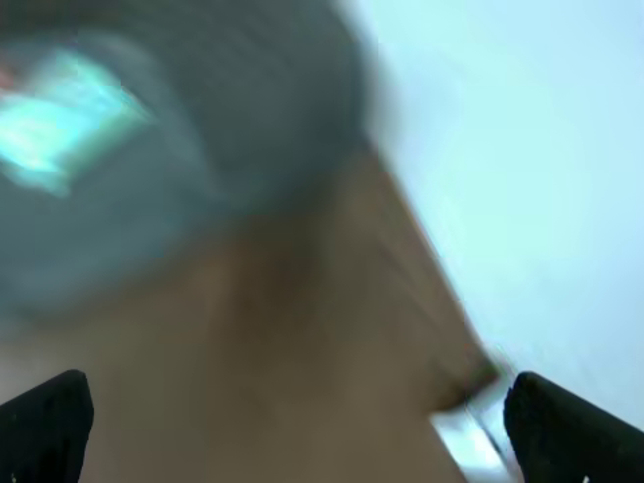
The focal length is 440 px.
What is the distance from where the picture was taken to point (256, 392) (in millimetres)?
497

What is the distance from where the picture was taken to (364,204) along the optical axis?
64.5cm

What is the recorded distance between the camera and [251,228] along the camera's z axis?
21.25 inches

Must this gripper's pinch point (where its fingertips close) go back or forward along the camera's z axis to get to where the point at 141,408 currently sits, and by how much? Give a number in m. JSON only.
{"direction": "forward", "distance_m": 0.335}

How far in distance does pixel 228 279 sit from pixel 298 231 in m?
0.118

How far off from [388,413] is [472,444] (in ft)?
0.373

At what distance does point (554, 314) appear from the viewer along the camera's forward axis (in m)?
0.589

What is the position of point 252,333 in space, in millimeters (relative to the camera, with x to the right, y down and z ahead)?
(-82, 108, 510)

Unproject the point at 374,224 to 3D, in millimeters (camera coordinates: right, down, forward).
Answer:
(77, -25, 647)

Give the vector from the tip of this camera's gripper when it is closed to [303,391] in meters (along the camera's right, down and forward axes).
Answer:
(-0.016, 0.148, 0.433)

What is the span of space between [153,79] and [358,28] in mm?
306

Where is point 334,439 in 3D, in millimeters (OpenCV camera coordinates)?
(15, 243, 535)

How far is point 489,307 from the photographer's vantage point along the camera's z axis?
0.662 metres

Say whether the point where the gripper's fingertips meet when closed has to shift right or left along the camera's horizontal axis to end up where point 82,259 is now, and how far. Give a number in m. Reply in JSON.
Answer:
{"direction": "left", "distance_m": 0.224}

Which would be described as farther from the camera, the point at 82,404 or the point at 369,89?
the point at 369,89

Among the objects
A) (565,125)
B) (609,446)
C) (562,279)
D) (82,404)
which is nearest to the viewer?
(609,446)

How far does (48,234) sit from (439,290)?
53.1 centimetres

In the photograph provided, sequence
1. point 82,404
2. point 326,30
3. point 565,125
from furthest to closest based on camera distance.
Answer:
point 326,30 > point 565,125 > point 82,404

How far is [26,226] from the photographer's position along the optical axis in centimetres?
38.3

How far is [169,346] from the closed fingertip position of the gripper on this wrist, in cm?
40.3

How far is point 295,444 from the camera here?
0.507 m

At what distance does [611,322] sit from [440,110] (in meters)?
0.333

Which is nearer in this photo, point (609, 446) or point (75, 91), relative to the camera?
point (609, 446)

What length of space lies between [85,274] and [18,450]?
0.406 m

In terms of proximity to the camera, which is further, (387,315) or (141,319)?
(387,315)

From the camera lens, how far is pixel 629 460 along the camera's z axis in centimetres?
6.4

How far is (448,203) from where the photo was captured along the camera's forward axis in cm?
63.8
